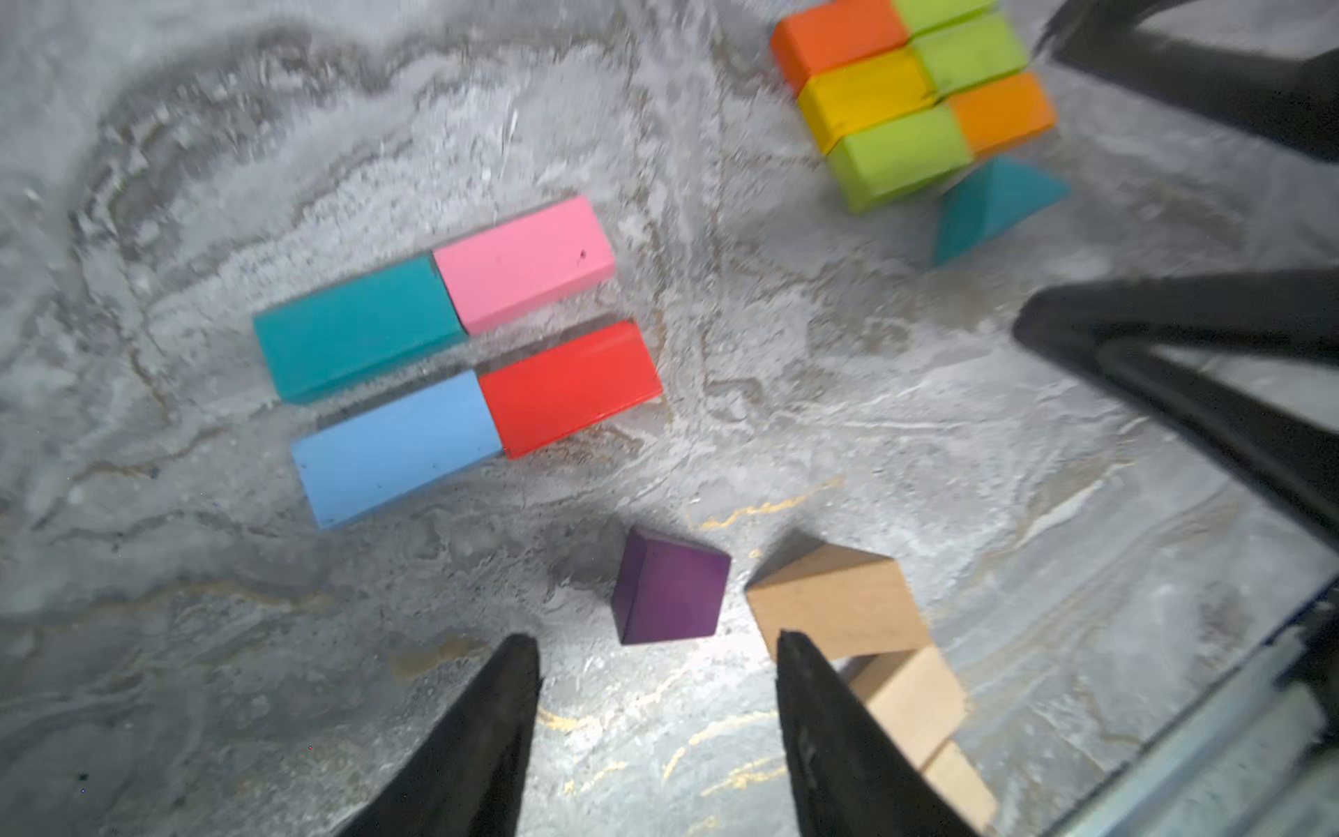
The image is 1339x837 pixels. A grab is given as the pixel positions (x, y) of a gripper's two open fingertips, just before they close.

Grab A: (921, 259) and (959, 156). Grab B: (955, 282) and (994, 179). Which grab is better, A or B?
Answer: B

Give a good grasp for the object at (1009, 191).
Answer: [[942, 164], [1000, 262]]

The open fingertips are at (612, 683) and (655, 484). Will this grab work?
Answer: Yes

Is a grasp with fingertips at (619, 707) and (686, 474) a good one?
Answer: Yes

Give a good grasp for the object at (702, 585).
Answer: [[637, 684], [683, 497]]

